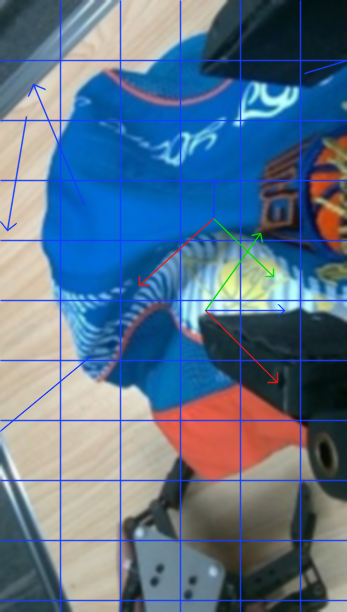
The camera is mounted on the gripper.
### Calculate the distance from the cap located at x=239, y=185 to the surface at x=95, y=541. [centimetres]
44.5cm

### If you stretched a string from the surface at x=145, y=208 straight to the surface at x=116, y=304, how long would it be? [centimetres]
3.6cm

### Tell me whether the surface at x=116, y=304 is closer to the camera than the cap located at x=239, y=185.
no

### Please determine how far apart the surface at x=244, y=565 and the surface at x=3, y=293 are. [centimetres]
33.6cm

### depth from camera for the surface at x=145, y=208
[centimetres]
11.8cm

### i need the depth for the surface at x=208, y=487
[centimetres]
42.1cm

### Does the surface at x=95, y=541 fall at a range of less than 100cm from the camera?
yes

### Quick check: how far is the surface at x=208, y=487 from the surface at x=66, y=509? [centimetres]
15.2cm

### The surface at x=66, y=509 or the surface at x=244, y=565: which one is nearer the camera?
the surface at x=244, y=565

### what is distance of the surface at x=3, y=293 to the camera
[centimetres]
52.0cm

